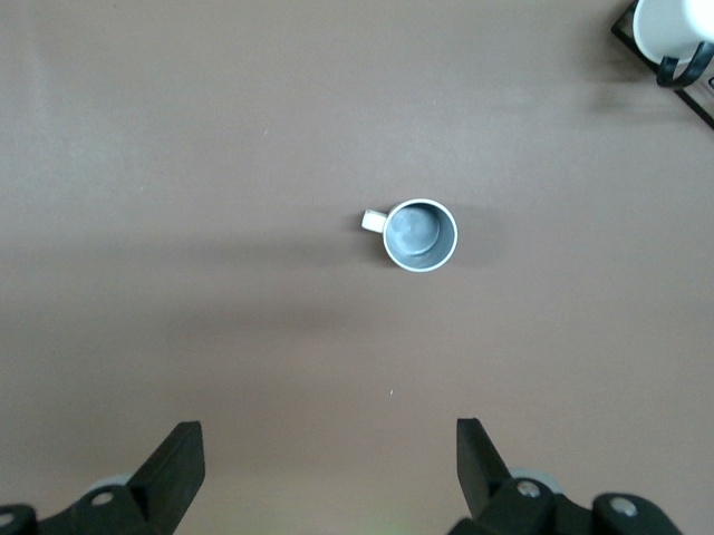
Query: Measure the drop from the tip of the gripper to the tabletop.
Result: The drop is 42.6 cm.
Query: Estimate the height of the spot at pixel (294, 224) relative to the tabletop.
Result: It's 0.0 cm up.
